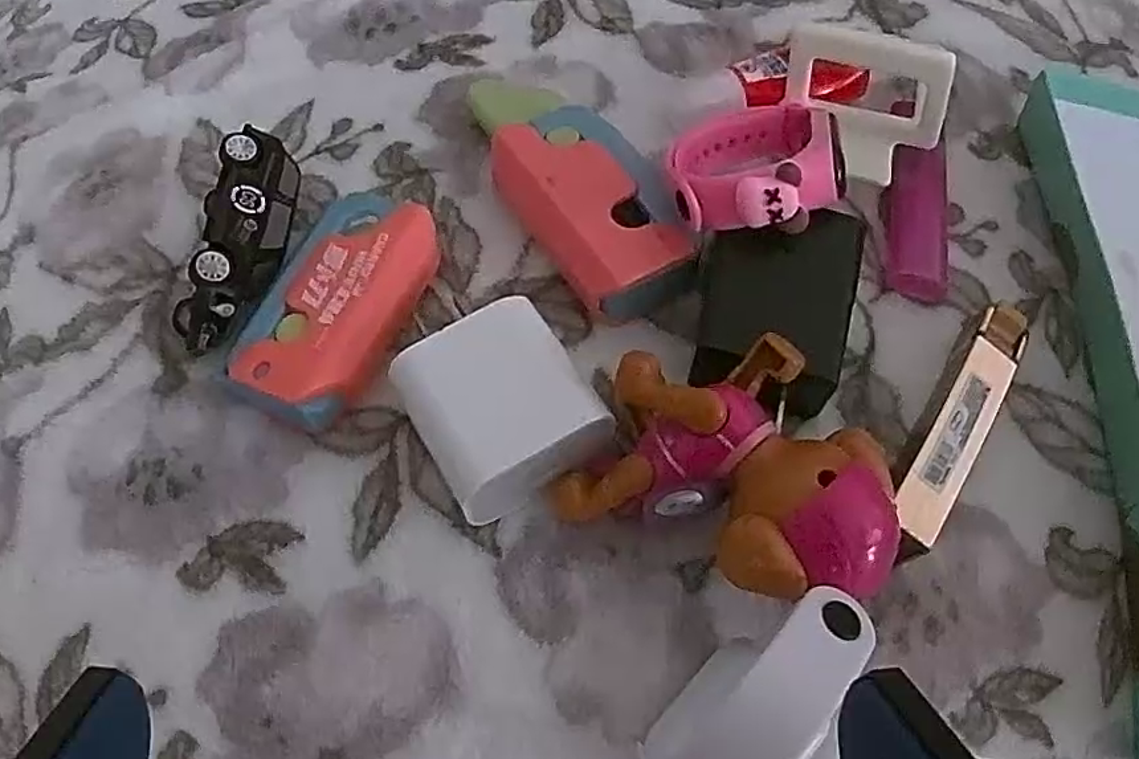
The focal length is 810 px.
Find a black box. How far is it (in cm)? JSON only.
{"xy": [780, 314], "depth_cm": 19.5}
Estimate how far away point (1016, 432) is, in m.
0.201
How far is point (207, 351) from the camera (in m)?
0.239
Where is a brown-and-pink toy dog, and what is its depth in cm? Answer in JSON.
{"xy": [741, 489], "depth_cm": 17.6}
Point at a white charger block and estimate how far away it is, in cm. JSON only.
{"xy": [498, 427], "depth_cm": 19.0}
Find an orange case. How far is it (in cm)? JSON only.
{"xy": [337, 314], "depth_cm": 21.4}
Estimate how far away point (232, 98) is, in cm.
28.6
